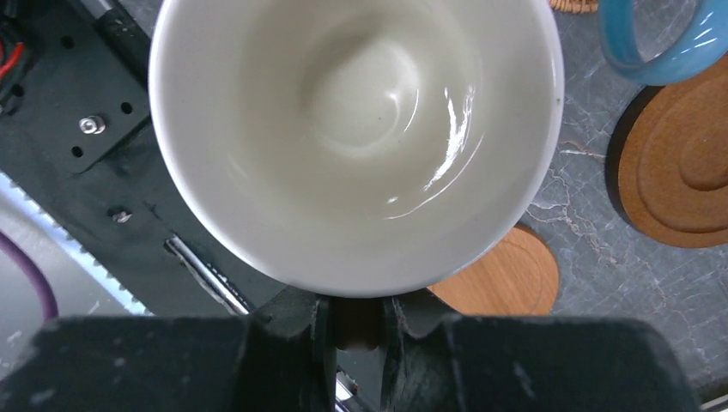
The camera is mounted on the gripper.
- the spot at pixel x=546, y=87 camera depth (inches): 3.2
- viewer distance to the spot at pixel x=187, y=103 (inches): 3.3
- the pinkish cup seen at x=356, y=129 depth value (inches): 5.1
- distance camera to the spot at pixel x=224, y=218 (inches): 3.4
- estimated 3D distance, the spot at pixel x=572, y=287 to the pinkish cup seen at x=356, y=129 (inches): 7.6
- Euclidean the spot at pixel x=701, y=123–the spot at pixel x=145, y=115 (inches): 11.8
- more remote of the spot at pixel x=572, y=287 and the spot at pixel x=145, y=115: spot at pixel x=572, y=287
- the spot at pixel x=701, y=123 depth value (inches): 7.8
